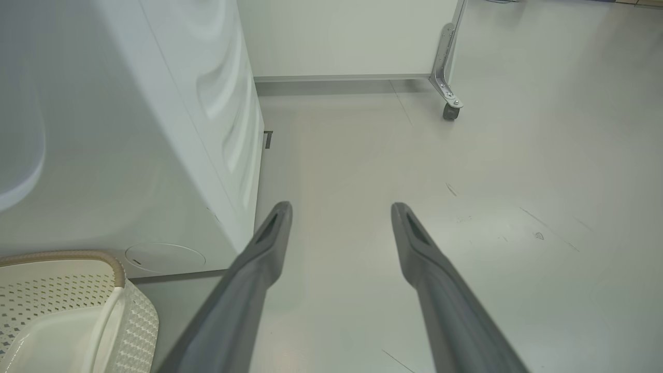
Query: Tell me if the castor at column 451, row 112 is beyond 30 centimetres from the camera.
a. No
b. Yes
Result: b
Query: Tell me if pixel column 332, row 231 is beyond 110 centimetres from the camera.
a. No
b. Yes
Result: a
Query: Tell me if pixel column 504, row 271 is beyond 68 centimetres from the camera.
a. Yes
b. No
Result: b
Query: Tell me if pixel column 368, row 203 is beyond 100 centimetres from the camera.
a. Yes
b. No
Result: b
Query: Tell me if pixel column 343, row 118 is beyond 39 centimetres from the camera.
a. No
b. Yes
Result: b
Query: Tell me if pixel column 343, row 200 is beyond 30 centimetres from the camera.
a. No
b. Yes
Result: b
